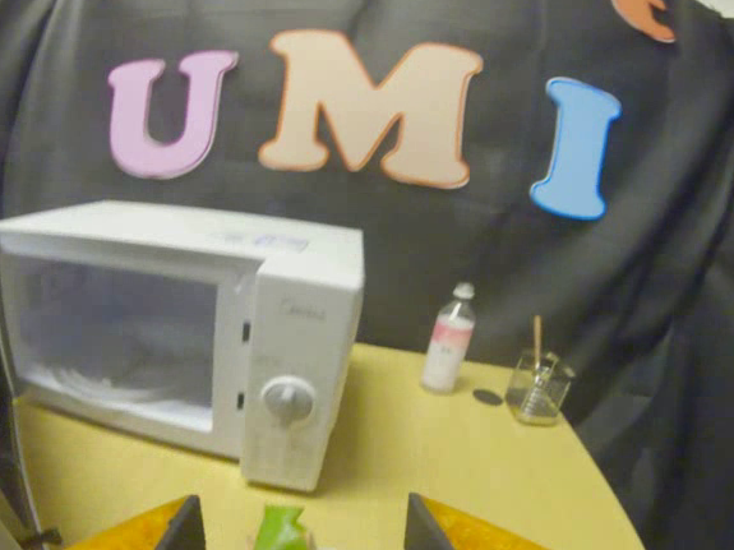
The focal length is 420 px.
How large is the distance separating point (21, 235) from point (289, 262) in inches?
11.51

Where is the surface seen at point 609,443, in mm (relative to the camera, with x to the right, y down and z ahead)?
(615, 425, 788)

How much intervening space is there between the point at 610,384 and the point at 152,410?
3.015 ft

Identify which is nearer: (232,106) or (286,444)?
(286,444)

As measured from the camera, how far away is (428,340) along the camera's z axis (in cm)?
78.7

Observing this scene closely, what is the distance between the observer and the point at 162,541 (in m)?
0.082

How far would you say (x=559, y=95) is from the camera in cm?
65.7

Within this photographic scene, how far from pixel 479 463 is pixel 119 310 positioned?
54.1 centimetres

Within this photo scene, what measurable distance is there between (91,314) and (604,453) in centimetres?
110.7

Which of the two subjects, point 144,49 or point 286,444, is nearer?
point 286,444

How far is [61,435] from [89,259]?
0.245 m

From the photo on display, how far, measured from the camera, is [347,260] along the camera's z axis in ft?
1.269

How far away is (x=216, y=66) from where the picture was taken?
66.8 centimetres

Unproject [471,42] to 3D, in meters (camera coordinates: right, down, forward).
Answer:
(0.218, -0.514, 0.648)

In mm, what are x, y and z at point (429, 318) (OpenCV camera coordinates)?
(121, 92, 774)

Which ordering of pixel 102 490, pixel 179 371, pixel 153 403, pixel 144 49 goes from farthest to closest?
pixel 144 49 → pixel 179 371 → pixel 153 403 → pixel 102 490

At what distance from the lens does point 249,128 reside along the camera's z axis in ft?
2.293

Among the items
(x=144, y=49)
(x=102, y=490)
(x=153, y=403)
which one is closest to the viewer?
(x=102, y=490)

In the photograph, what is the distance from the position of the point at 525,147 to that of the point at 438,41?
278mm

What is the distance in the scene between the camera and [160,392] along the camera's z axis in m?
0.408

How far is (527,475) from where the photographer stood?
1.512 feet

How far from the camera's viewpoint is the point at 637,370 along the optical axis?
0.782m

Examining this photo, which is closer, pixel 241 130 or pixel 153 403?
pixel 153 403
